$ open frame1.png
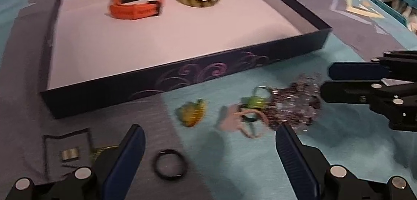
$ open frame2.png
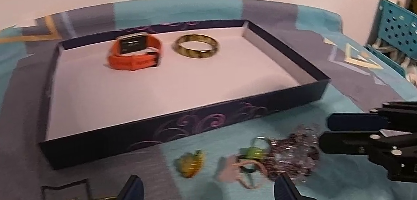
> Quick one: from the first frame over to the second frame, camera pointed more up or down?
Up
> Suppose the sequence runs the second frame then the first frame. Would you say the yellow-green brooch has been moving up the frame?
Yes
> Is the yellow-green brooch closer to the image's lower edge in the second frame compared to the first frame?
Yes
